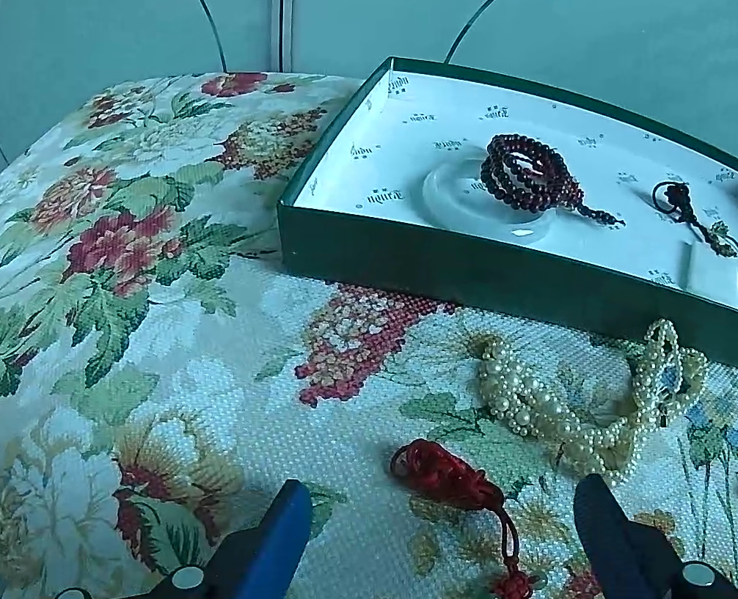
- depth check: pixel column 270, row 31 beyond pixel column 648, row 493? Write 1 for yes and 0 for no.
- 1
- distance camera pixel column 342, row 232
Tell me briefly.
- Pixel column 342, row 232 sits about 0.164m away.
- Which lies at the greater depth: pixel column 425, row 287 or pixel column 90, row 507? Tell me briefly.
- I think pixel column 425, row 287.
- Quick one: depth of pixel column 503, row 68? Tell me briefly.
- Around 0.359m.
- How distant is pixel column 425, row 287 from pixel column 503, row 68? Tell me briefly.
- Somewhere around 0.293m.
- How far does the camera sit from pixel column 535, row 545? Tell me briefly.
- That's 0.114m.
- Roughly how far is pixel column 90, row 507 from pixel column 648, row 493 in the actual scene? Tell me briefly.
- I get 0.194m.
